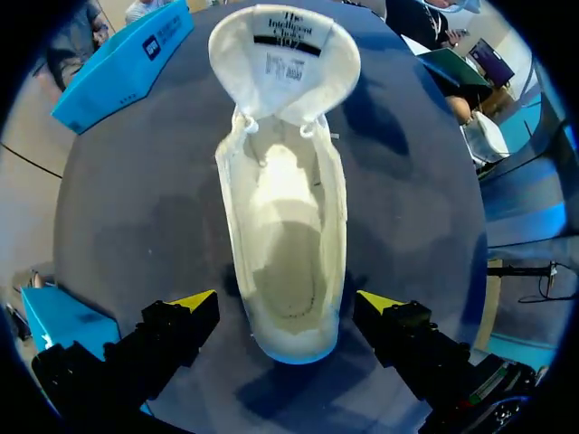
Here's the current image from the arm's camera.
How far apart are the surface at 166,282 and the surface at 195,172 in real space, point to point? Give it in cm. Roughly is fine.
Estimated: 14 cm.
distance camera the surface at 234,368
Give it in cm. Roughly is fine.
18 cm from the camera.
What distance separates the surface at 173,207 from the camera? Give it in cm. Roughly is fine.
21 cm, roughly.
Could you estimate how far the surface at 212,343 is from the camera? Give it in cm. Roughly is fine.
Looks like 18 cm.
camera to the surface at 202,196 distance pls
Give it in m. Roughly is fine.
It's about 0.21 m away.
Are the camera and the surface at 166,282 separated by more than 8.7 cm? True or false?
True.
